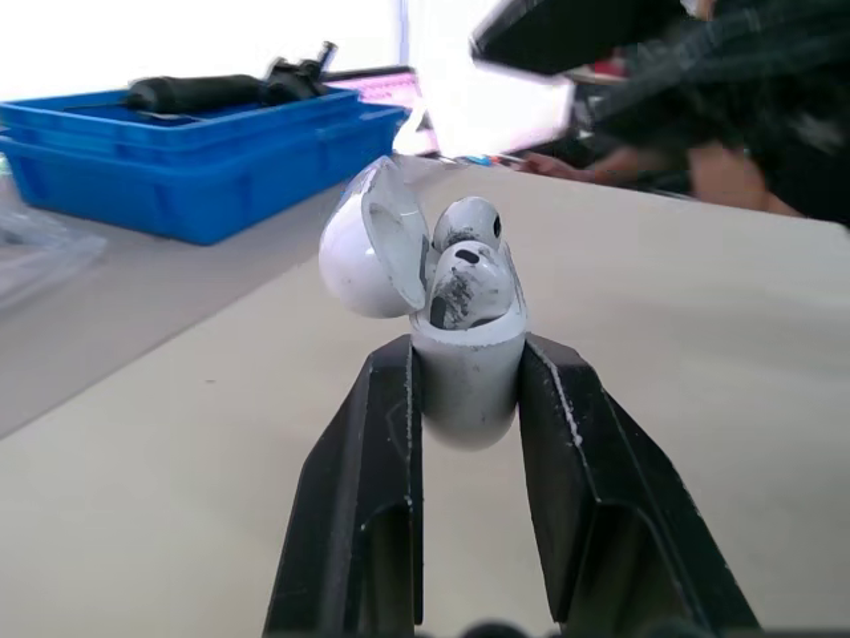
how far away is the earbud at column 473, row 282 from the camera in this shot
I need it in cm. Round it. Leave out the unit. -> 8
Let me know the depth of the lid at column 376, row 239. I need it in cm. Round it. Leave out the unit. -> 8
